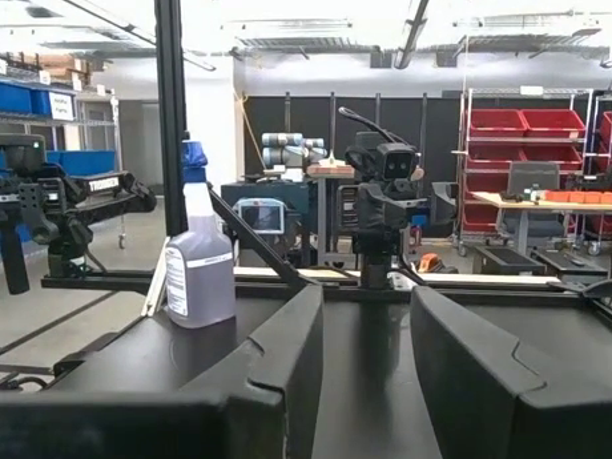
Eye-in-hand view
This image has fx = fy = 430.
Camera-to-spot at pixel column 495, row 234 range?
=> About 381 cm
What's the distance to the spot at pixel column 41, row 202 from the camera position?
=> About 81 cm
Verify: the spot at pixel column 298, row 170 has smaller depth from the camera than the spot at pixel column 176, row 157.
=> Nope
